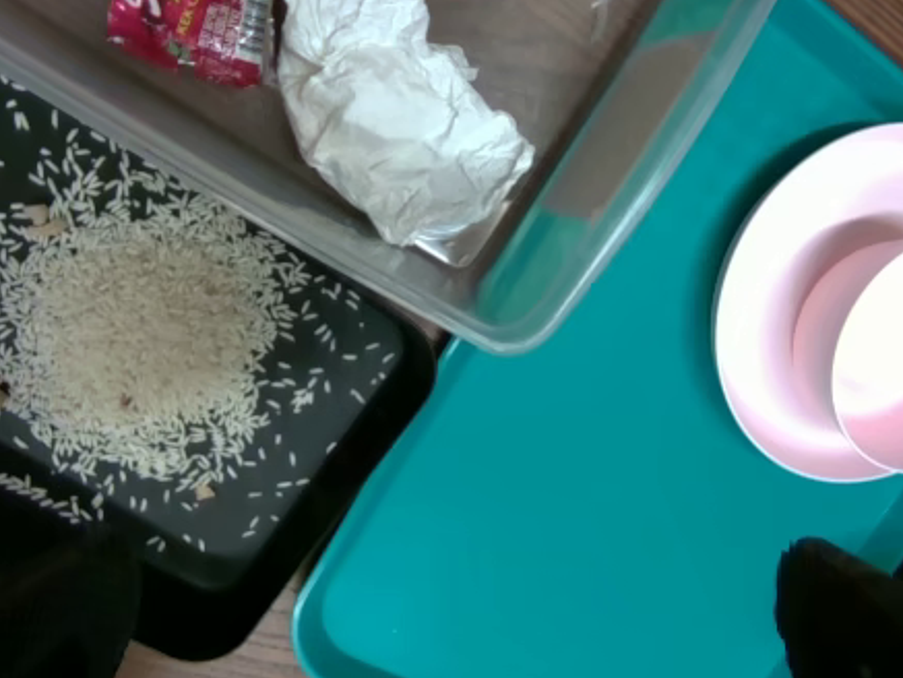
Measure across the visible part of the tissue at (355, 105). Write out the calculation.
Physical size ~ 6.5 cm
Opposite edges: (301, 145), (438, 46)
Size in pixels = sqrt((438 - 301)**2 + (145 - 46)**2) = 169 px
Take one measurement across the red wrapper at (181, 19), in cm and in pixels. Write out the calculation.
Physical size ~ 5.9 cm
Opposite edges: (108, 19), (269, 19)
Size in pixels = 269 - 108 = 161 px
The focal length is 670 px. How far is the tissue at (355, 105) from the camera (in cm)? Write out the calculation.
Distance = focal length * physical size / size in pixels = 670 * 6.5 / 169 = 25.8 cm
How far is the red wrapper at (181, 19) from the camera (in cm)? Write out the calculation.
Distance = focal length * physical size / size in pixels = 670 * 5.9 / 161 = 24.6 cm
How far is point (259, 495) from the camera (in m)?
0.327
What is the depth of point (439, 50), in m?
0.251
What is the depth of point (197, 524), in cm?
32.5
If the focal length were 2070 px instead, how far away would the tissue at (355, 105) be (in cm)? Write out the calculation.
Distance = focal length * physical size / size in pixels = 2070 * 6.5 / 169 = 79.6 cm
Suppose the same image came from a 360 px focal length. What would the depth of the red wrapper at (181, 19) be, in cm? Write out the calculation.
Distance = focal length * physical size / size in pixels = 360 * 5.9 / 161 = 13.2 cm
